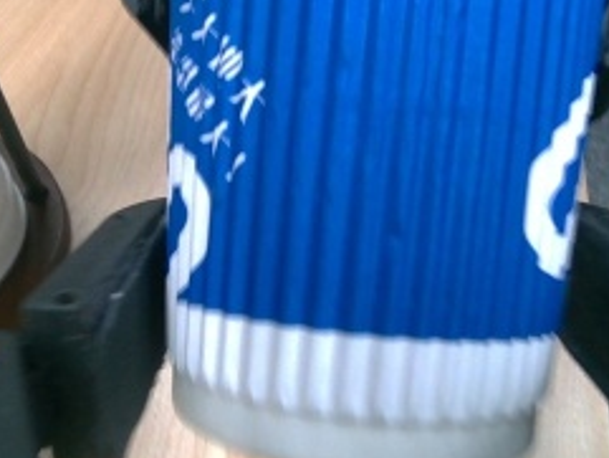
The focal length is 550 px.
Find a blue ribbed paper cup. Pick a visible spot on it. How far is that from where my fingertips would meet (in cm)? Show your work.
Where the fingertips would meet: at (350, 239), depth ≈ 11.4 cm
Blue ribbed paper cup: at (387, 18), depth ≈ 5.8 cm
Ahead = object depth − fingertip depth = 5.8 − 11.4 = -5.6 cm
Right of the fingertips ≈ -0.1 cm
Down from the fingertips ≈ -2.7 cm
Distance = √(ahead² + right² + down²) = √((-5.6)² + (-0.1)² + (-2.7)²) = 6.2 cm
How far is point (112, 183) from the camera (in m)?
0.239
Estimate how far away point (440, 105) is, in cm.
6.0
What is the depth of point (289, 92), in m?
0.062
